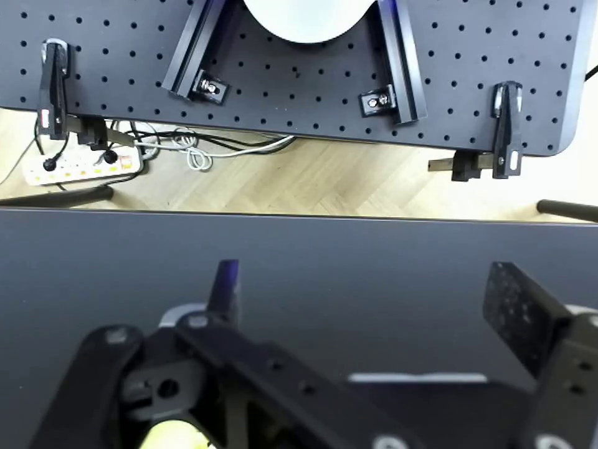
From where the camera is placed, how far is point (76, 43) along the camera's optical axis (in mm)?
530

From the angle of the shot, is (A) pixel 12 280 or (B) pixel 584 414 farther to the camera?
(A) pixel 12 280

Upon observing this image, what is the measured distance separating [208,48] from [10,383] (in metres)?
0.475

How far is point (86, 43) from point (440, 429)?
58.1 cm

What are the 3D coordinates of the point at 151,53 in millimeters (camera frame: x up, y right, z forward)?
(201, -175, 534)

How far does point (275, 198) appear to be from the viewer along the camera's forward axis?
1367 mm

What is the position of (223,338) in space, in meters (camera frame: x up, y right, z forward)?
(-0.027, -0.018, 0.107)

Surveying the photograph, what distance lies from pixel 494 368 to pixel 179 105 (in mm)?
503

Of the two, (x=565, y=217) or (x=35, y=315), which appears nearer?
(x=35, y=315)

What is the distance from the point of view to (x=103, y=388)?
0.088 m

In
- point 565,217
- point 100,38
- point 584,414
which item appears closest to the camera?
point 584,414

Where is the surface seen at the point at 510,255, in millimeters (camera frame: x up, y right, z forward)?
(-37, 255, 563)

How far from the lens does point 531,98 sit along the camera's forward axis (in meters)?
0.550

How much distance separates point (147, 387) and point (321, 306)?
1.503 feet

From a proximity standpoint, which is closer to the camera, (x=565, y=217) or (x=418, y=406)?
(x=418, y=406)

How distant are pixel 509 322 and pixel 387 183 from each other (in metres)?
1.251

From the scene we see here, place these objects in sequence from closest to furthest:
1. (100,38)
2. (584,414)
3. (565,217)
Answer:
(584,414) < (100,38) < (565,217)

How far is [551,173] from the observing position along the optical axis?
1.378 meters

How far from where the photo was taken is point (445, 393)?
0.094m

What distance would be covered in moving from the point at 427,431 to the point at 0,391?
64.0 cm

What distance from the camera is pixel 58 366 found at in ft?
1.822

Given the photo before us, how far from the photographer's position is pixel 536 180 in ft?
4.529

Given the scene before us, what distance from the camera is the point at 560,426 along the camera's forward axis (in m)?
0.074
